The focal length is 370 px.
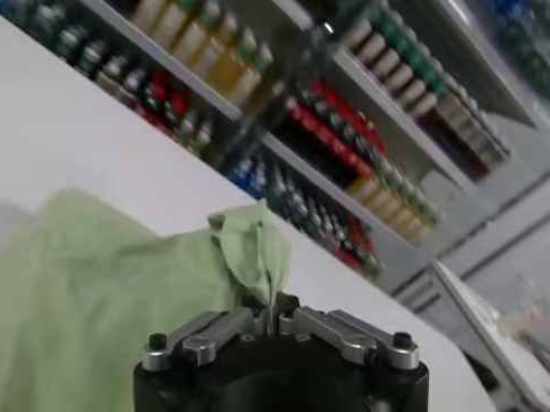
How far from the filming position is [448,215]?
1.65 meters

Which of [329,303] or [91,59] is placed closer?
[329,303]

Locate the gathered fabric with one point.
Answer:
(251, 252)

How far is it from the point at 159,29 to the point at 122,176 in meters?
0.89

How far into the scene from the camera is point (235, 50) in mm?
1178

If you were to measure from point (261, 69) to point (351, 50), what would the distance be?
1.004 ft

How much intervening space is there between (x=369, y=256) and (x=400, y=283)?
172mm

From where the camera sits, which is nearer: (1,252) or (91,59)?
(1,252)

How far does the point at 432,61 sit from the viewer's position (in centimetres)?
131.8

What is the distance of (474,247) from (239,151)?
215.3 centimetres

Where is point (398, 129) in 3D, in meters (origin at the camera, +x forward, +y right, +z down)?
(1.737, 0.557, -0.349)

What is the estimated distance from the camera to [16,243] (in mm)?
241

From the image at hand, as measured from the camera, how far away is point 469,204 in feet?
5.27

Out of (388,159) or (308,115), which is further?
(388,159)

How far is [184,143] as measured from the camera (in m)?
1.28

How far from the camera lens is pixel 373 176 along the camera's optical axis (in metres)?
1.46

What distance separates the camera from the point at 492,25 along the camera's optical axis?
132.1cm

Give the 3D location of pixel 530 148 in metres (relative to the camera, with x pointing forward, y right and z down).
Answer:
(1.536, 1.004, -0.227)
